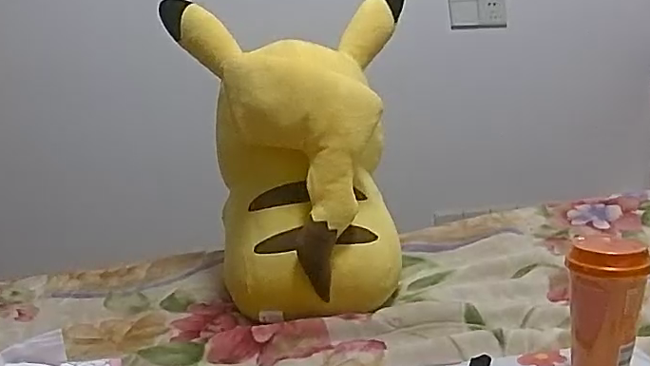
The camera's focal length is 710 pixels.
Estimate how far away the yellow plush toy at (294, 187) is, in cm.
91.8
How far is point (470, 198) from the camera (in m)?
1.964
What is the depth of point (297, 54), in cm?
88.0
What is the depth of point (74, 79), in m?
1.806
